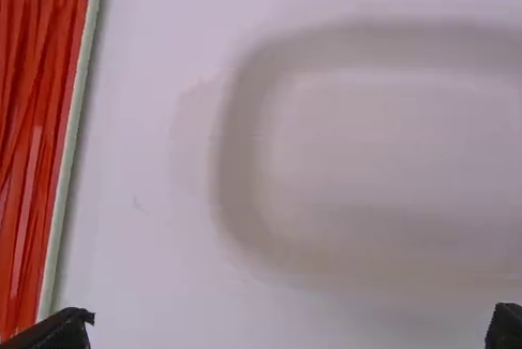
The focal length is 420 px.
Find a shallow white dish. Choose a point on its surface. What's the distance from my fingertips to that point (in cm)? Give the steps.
Where the fingertips would meet: pixel (291, 330), depth: about 9.5 cm
Shallow white dish: pixel (405, 160), depth: about 24.0 cm
Ahead = object depth - fingertip depth = 24.0 - 9.5 = 14.5 cm
Right of the fingertips: about 6.6 cm
Down from the fingertips: about -4.3 cm
Distance = sqrt(ahead^2 + right^2 + down^2) = sqrt(14.5^2 + 6.6^2 + (-4.3)^2) = 16.5 cm
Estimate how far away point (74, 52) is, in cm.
29.6
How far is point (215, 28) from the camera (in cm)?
28.5
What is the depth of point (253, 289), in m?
0.26
